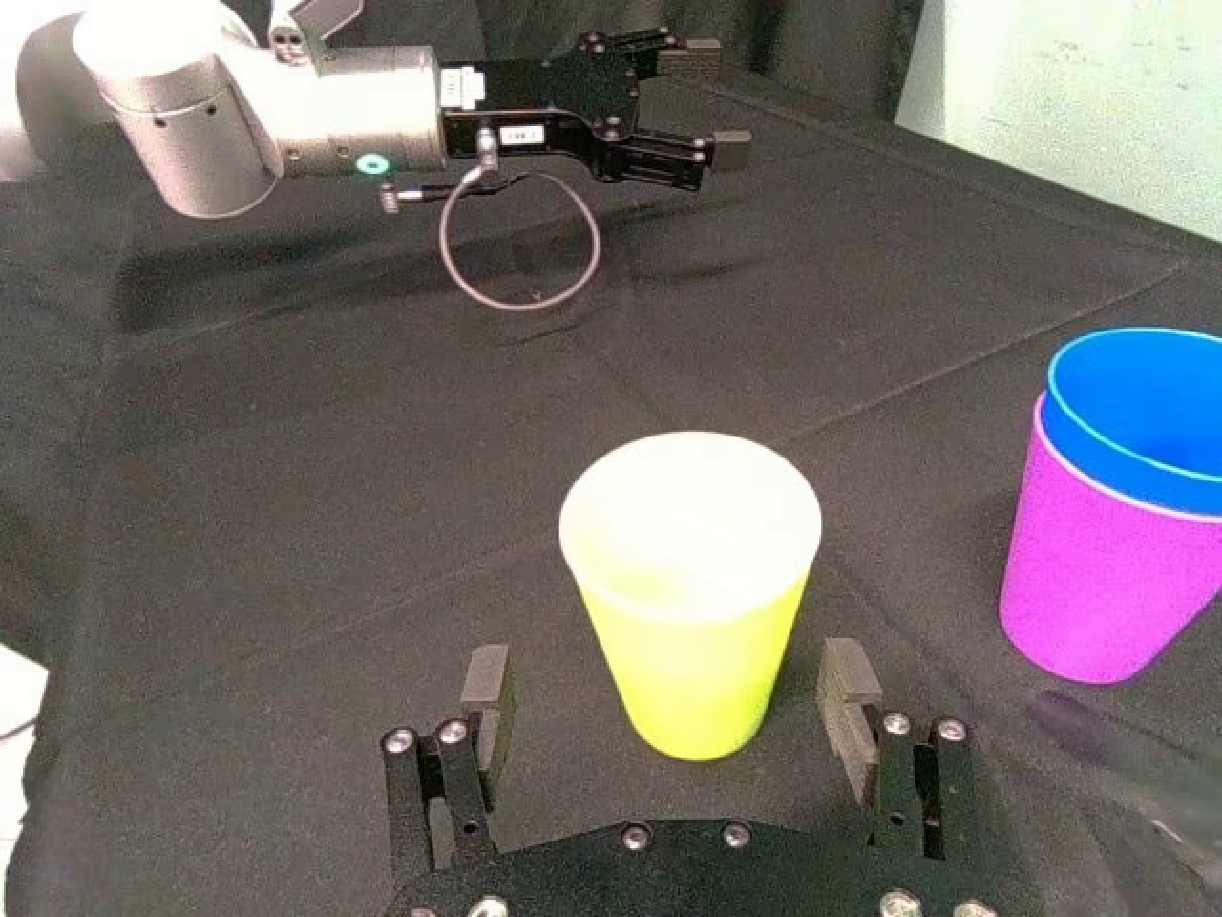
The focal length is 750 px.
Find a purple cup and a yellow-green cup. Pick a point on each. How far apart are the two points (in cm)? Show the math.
Purple cup: pixel (1098, 575), depth ≈ 19.6 cm
Yellow-green cup: pixel (692, 583), depth ≈ 21.7 cm
Difference in the image plane ≈ 10.5 cm
Depth difference = 21.7 - 19.6 = 2.1 cm
Total distance = √(difference in the image plane² + depth difference²) = √(10.5² + 2.1²) = 10.7 cm
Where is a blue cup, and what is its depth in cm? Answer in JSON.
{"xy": [1150, 409], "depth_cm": 21.6}
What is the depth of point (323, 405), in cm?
37.8
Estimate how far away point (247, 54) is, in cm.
33.4
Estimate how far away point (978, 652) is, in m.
0.24
